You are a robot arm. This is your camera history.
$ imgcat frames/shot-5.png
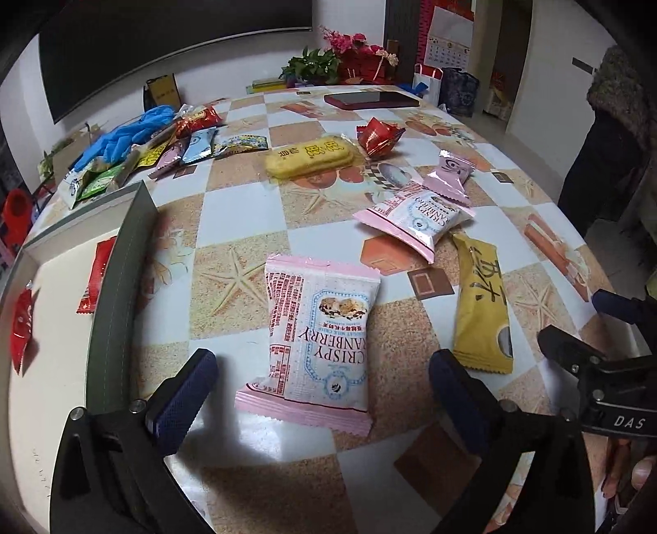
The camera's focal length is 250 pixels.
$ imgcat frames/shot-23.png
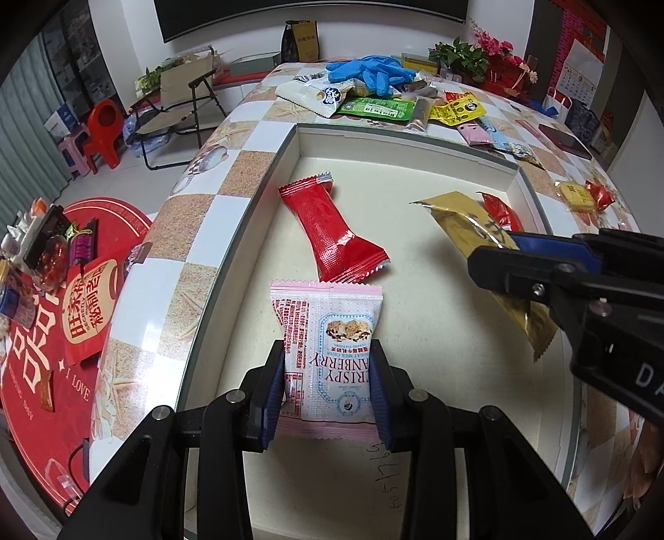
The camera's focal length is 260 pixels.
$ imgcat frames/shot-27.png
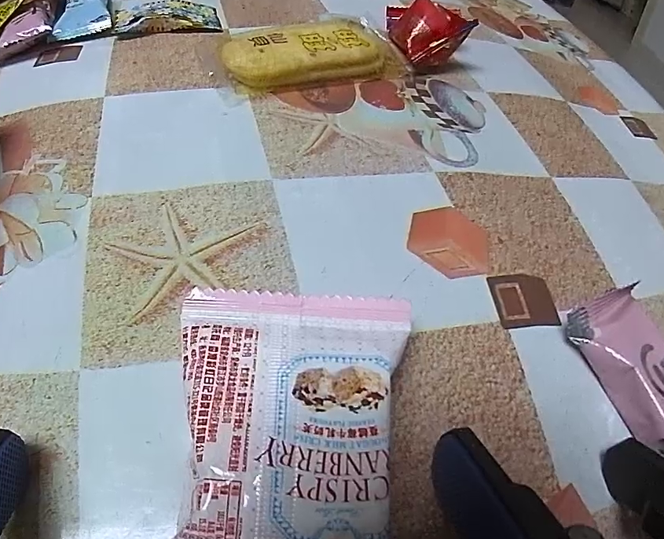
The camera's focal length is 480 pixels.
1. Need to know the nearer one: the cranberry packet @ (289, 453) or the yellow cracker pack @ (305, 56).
the cranberry packet
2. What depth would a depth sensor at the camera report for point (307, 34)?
approx. 21.3 centimetres
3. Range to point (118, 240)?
approx. 13.9 centimetres
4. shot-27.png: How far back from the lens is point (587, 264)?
approx. 17.1 centimetres
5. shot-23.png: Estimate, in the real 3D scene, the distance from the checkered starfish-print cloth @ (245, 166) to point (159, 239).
approx. 9.9 centimetres
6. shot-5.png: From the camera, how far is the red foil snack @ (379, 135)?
approx. 19.9 centimetres
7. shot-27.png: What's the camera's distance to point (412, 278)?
approx. 14.9 centimetres
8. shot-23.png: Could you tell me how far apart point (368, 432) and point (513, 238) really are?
approx. 11.2 centimetres
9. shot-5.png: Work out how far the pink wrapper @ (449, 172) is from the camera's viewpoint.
approx. 17.4 centimetres
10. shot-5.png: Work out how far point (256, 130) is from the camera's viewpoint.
approx. 26.5 centimetres
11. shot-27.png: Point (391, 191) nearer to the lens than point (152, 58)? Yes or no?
yes
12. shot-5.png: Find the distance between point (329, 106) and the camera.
approx. 32.4 centimetres
